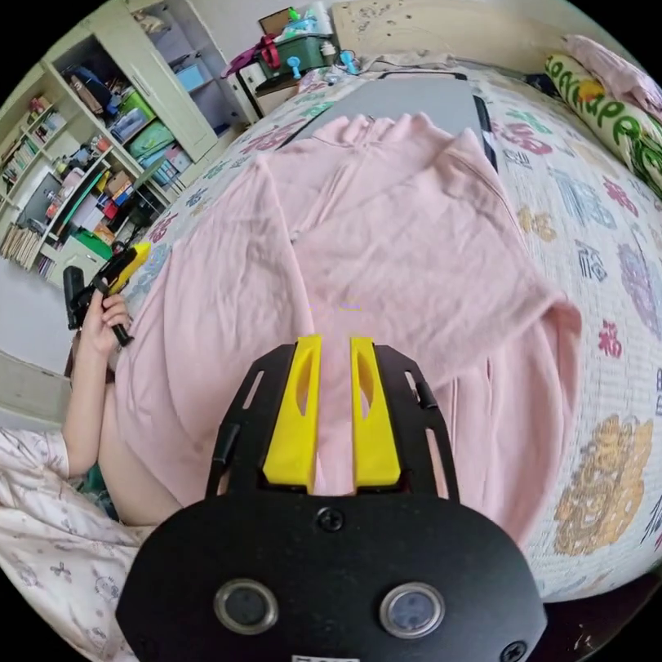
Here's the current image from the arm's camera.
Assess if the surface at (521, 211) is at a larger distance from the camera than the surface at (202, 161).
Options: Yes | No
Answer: No
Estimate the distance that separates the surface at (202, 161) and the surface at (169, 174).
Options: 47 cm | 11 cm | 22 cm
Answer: 47 cm
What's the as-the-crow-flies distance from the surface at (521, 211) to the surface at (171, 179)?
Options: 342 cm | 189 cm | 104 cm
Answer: 342 cm
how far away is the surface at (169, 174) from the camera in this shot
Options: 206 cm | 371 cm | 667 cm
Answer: 206 cm
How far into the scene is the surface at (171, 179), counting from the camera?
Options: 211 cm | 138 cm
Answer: 211 cm
